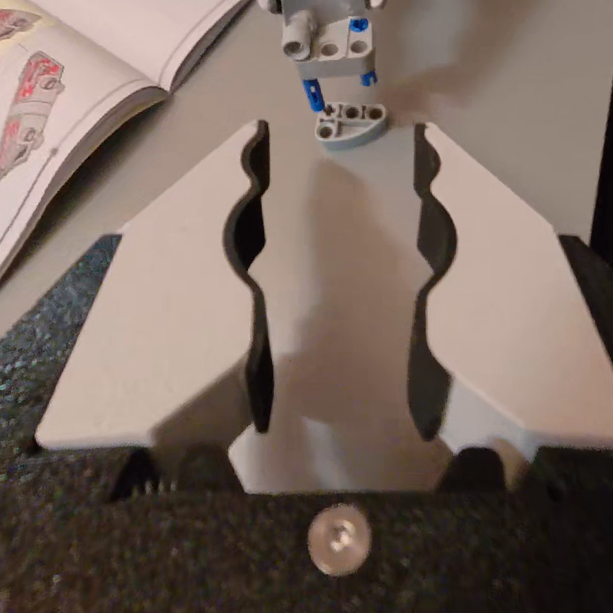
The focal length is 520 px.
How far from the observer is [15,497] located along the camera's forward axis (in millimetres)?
66

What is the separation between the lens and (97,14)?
7.74 inches

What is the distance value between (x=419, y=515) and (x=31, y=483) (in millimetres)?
43

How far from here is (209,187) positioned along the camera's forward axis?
0.106 meters

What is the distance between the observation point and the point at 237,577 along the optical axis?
55mm

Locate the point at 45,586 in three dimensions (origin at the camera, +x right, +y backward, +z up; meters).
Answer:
(-0.023, -0.056, -0.023)

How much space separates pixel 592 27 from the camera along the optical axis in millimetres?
157

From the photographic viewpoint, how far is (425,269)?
0.161 m

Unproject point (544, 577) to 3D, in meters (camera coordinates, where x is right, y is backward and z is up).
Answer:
(0.022, -0.053, -0.023)

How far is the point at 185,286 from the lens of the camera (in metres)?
0.087

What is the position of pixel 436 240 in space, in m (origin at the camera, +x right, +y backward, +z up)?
(0.027, -0.102, 0.015)

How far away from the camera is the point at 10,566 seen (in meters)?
0.061

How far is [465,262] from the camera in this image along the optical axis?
8.7cm
